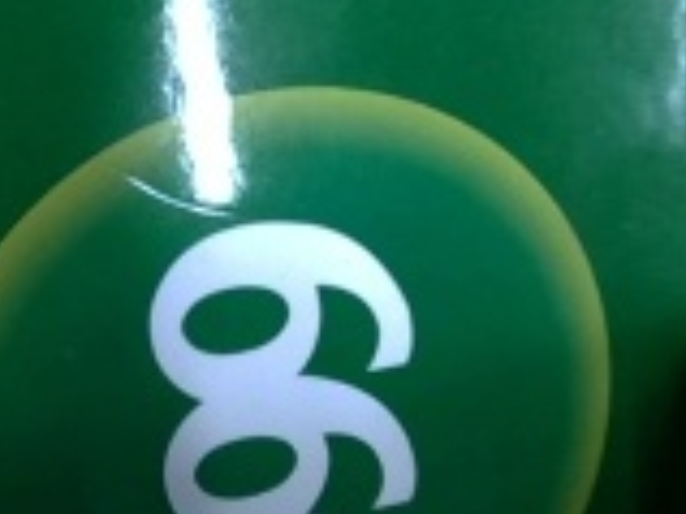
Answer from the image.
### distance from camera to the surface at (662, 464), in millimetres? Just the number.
76

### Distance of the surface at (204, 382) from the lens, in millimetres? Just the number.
61

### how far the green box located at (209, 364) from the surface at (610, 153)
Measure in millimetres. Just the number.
30

